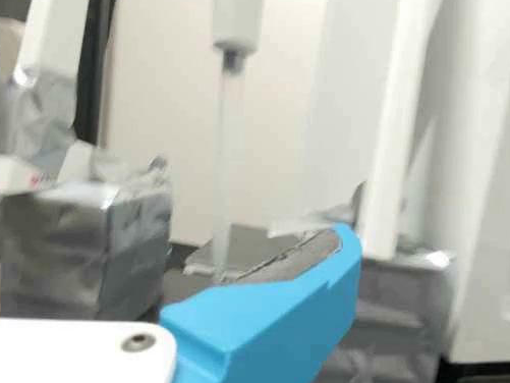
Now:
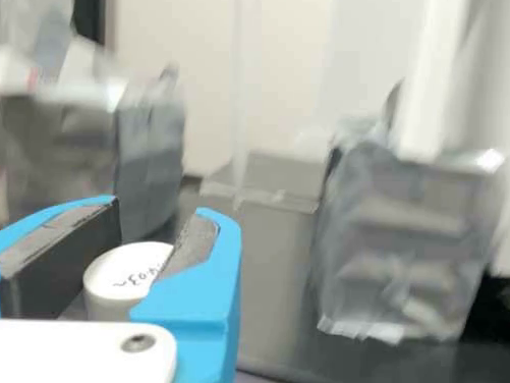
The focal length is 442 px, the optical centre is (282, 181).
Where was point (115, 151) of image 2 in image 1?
[106, 245]
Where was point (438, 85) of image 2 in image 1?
[390, 195]
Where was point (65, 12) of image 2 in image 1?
[68, 119]
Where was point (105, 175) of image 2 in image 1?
[95, 269]
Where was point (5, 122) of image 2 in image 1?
[5, 218]
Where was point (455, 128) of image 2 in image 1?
[414, 223]
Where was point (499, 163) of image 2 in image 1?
[446, 262]
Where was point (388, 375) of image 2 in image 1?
out of view
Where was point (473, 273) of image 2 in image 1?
[430, 365]
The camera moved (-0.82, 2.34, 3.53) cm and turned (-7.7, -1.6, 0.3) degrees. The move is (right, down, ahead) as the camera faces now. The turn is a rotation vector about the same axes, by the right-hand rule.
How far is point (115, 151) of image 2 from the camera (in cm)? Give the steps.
In image 1: (106, 245)
Lens distortion: small
With the camera's turn undone = (106, 245) rotated by (7.7, 1.6, -0.3) degrees = (122, 186)
Shift in y = 186 - 151 = 35 px
Pixels from centre = 186 - 181 = 5 px
Depth = (focal length * move down - pixels from centre * move ahead) / shift = (442 * 2.34 - 5 * 3.53) / 35 = (1034.28 - 17.65) / 35 = 1016.63 / 35 = 29.0 cm
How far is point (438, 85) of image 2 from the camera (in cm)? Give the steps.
In image 1: (390, 195)
Lens distortion: small
With the camera's turn undone = (390, 195) rotated by (7.7, 1.6, -0.3) degrees = (404, 135)
Shift in y = 135 - 85 = 50 px
Pixels from centre = 135 - 181 = -46 px
Depth = (focal length * move down - pixels from centre * move ahead) / shift = (442 * 2.34 - (-46) * 3.53) / 50 = (1034.28 - (-162.38)) / 50 = 1196.66 / 50 = 23.9 cm
